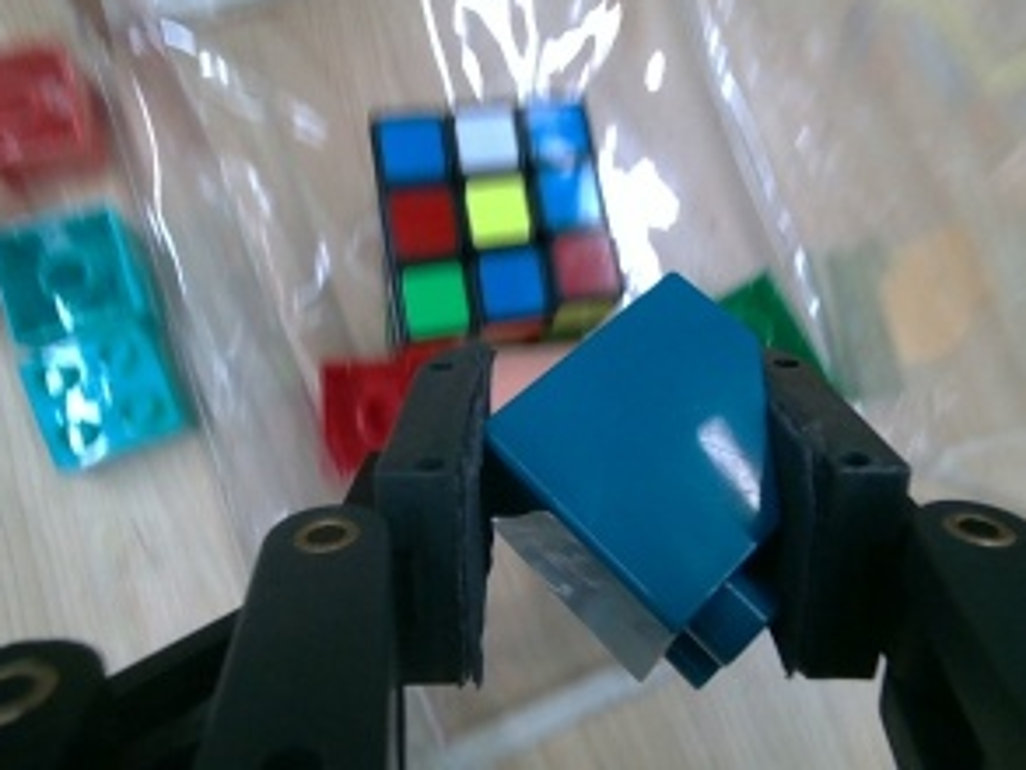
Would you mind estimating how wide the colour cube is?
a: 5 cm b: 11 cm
a
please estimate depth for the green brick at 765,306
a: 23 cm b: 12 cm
a
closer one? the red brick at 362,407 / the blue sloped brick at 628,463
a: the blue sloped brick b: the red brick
a
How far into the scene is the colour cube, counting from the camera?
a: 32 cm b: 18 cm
b
